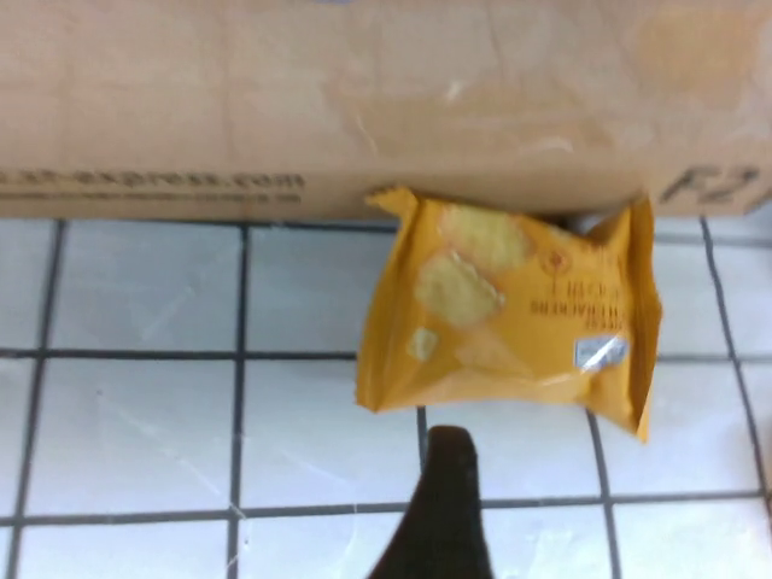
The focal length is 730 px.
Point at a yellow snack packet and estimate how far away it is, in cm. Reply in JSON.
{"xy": [518, 308], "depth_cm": 18.9}
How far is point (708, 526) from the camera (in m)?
0.200
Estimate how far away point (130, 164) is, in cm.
17.4
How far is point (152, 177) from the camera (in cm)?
18.1
